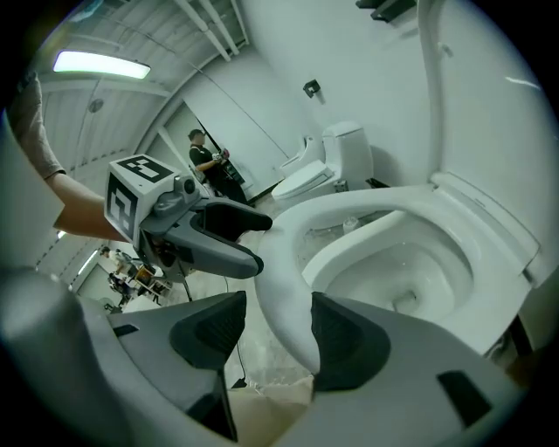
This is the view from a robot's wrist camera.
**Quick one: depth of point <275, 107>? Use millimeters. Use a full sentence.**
In this image, the depth of point <275, 107> is roughly 1790 mm.

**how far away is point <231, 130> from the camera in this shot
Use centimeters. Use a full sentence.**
The z-distance from the camera to point <231, 130> is 200.5 cm.

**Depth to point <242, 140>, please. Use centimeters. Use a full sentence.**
The depth of point <242, 140> is 212.0 cm.

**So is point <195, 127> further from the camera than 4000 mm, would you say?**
No.

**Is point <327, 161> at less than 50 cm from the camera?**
No.

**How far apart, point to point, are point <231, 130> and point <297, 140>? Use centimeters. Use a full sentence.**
A string stretched from point <231, 130> to point <297, 140> would measure 119.9 cm.

